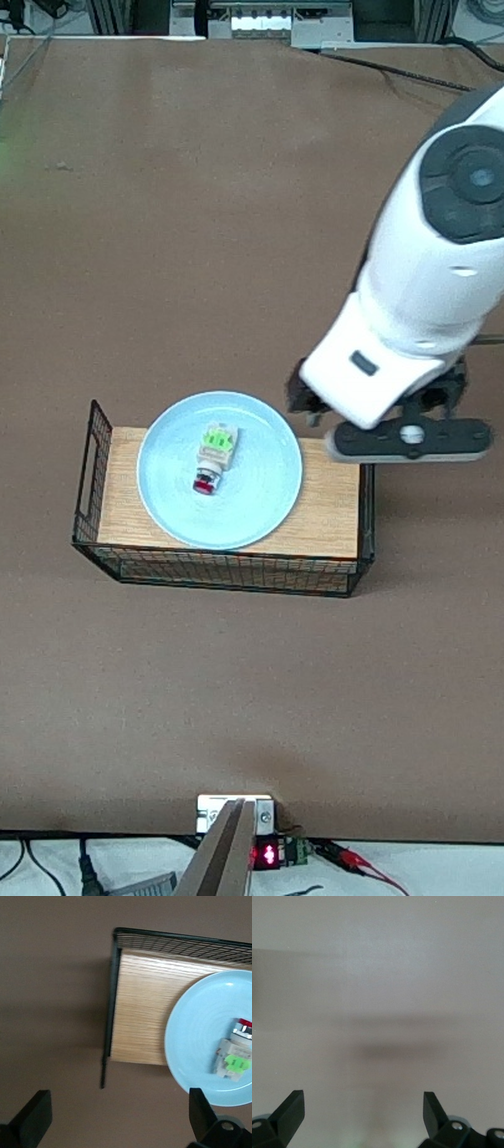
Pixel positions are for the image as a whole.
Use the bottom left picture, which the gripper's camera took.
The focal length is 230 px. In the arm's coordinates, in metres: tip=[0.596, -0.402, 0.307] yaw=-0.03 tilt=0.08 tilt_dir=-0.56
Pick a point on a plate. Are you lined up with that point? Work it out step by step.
Plate: at (200, 1040)
Where the gripper would land: (121, 1037)
Gap right in the picture ≈ 0.109 m
Gap up in the picture ≈ -0.007 m
Picture right, in the arm's axes = (cos(yaw), sin(yaw)) = (cos(-0.03), sin(-0.03)) = (1.000, -0.030)
Picture up, in the arm's axes = (-sin(yaw), cos(yaw)) = (0.030, 1.000)
Move = gap right × picture right + gap up × picture up = 0.109 × (1.000, -0.030) + (-0.007) × (0.030, 1.000) = (0.109, -0.010) m
Target = tip + move = (0.596, -0.402) + (0.109, -0.010) = (0.705, -0.412) m
Length of the move = √(0.109² + (-0.010)²) = 0.109 m
Lined up (within 0.02 m)? 0.109 ≥ 0.02, so no
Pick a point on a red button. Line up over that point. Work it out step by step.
Red button: at (237, 1054)
Where the gripper would land: (121, 1037)
Gap right in the picture ≈ 0.154 m
Gap up in the picture ≈ -0.023 m
Picture right, in the arm's axes = (cos(yaw), sin(yaw)) = (cos(-0.03), sin(-0.03)) = (1.000, -0.030)
Picture up, in the arm's axes = (-sin(yaw), cos(yaw)) = (0.030, 1.000)
Move = gap right × picture right + gap up × picture up = 0.154 × (1.000, -0.030) + (-0.023) × (0.030, 1.000) = (0.153, -0.028) m
Target = tip + move = (0.596, -0.402) + (0.153, -0.028) = (0.749, -0.430) m
Length of the move = √(0.153² + (-0.028)²) = 0.156 m
Lined up before the move (within 0.02 m)? 0.156 ≥ 0.02, so no
